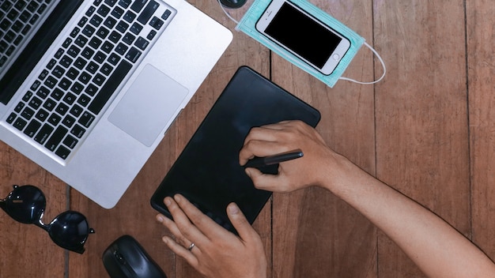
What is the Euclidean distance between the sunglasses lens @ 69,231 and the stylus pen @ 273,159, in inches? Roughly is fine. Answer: 13 inches.
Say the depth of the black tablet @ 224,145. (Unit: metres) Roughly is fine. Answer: 1.11 metres.
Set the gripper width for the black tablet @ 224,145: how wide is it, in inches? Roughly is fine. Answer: 5 inches.
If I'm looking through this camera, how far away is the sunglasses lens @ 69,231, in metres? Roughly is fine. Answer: 1.10 metres.
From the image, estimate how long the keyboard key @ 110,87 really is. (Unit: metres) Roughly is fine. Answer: 0.09 metres.
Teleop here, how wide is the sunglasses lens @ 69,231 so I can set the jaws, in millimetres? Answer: 55 millimetres.
